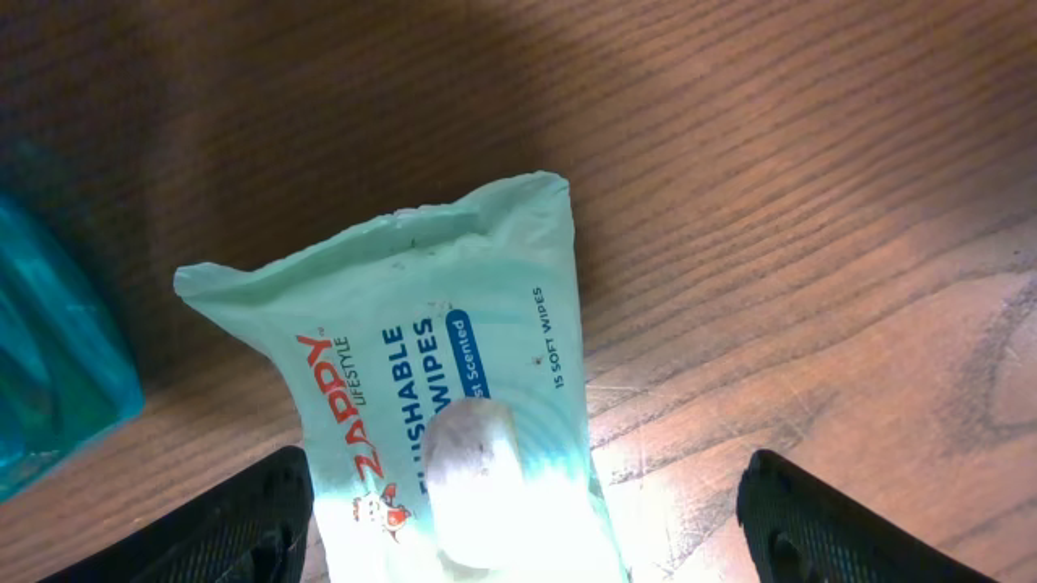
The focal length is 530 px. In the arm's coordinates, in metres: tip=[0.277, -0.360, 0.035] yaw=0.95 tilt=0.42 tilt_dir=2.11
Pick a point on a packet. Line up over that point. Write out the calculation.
Packet: pixel (412, 321)
Spot straight below the gripper: (508, 456)
Gap right in the picture ≈ -0.020 m
Gap up in the picture ≈ 0.028 m
Picture right, in the arm's axes = (cos(yaw), sin(yaw)) = (cos(0.95), sin(0.95)) = (0.582, 0.813)
Picture up, in the arm's axes = (-sin(yaw), cos(yaw)) = (-0.813, 0.582)
Move = gap right · picture right + gap up · picture up = -0.020 · (0.582, 0.813) + 0.028 · (-0.813, 0.582) = (-0.034, 0.000) m
Target = tip + move = (0.277, -0.360) + (-0.034, 0.000) = (0.243, -0.360) m
Length of the move = √((-0.034)² + 0.000²) = 0.034 m
Lined up already (within 0.02 m)? 0.034 ≥ 0.02, so no
